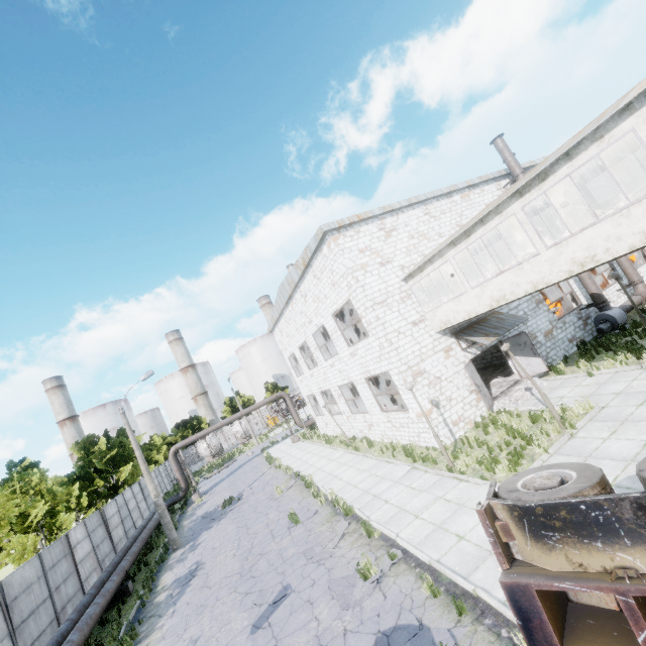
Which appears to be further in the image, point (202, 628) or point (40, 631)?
point (40, 631)

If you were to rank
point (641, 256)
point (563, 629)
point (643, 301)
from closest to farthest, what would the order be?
point (563, 629), point (643, 301), point (641, 256)

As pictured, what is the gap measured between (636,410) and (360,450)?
1296 cm

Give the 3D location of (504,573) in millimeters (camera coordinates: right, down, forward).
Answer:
(2147, 2973, 3828)

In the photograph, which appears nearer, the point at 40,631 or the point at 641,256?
the point at 40,631

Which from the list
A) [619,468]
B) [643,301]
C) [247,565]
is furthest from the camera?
[643,301]

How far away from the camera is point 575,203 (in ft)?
71.5

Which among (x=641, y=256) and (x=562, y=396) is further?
(x=641, y=256)

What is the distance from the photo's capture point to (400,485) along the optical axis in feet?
41.5

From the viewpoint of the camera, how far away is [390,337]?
14.7 m

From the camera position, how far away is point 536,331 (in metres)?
17.5

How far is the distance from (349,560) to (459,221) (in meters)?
16.8

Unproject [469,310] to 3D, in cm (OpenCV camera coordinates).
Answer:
(599, -51, 1318)

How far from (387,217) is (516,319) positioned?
805 centimetres

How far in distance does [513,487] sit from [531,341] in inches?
545

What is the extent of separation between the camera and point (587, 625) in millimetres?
3535

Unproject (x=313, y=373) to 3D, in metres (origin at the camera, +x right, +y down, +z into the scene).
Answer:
(-0.77, 4.08, 25.83)

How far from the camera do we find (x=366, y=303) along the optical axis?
14875mm

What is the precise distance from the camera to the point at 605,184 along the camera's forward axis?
23484 mm

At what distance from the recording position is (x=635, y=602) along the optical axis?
3014 millimetres

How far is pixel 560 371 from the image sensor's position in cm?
1517

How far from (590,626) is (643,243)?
834cm

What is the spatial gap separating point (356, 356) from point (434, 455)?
6317 millimetres
